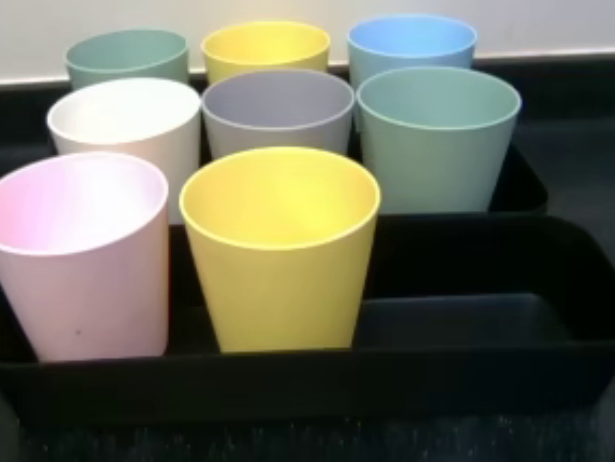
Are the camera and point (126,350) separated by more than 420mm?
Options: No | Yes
No
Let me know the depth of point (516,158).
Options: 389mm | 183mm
389mm
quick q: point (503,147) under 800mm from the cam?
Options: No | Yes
Yes
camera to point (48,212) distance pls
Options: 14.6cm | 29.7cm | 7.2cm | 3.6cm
29.7cm
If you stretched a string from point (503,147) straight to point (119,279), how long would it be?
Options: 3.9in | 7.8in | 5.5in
7.8in
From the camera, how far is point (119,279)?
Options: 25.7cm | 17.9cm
25.7cm
